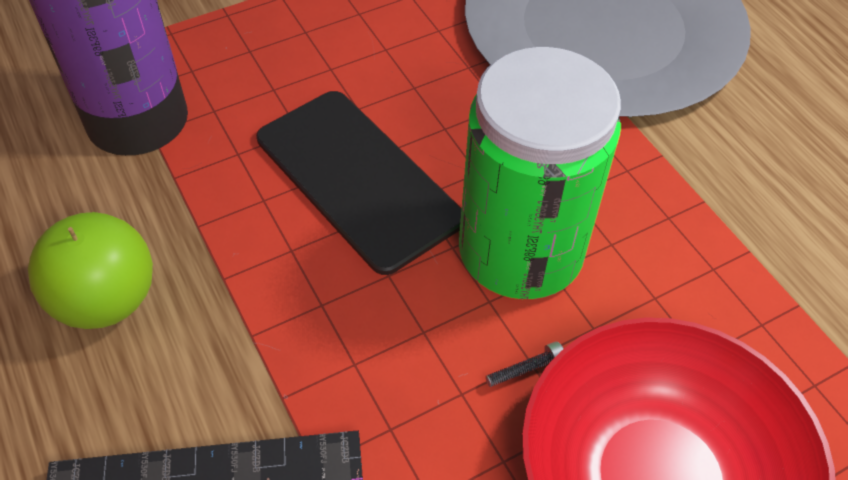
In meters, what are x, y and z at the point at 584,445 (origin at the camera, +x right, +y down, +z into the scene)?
(0.094, 0.120, 0.521)

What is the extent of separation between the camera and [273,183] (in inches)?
25.16

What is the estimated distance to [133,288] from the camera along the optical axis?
1.768 ft

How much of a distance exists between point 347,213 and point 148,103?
159 mm

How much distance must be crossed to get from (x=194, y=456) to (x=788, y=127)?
0.489 metres

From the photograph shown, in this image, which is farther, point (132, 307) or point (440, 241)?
point (440, 241)

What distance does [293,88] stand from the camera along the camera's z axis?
0.695 m

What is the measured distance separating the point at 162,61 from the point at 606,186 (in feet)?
1.059

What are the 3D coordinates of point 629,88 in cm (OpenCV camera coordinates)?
(15.8, -11.6, 68.7)

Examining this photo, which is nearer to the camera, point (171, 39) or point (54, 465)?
point (54, 465)

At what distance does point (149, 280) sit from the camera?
0.555 metres

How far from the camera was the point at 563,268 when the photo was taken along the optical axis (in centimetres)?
55.9

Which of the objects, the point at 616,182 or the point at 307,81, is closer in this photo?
the point at 616,182

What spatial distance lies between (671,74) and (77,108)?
444mm

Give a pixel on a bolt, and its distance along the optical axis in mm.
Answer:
[525, 365], 544 mm

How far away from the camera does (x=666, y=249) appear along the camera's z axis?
610 millimetres

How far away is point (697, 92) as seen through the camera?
0.679m

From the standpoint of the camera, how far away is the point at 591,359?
1.736ft

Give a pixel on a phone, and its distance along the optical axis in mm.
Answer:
(361,181), 631 mm
